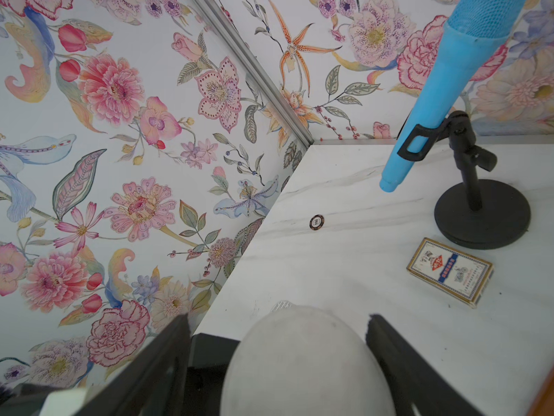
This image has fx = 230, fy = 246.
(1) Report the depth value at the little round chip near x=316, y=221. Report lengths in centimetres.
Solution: Close to 58.2 centimetres.
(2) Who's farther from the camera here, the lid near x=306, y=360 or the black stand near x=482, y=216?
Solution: I think the black stand.
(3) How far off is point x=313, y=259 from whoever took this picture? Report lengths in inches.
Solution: About 20.8 inches.
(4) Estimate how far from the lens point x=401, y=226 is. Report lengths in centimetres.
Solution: Roughly 43.6 centimetres.
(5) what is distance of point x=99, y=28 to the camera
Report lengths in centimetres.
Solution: It's 47.7 centimetres away.
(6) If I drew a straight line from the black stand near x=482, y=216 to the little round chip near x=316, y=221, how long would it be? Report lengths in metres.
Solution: Around 0.316 metres.
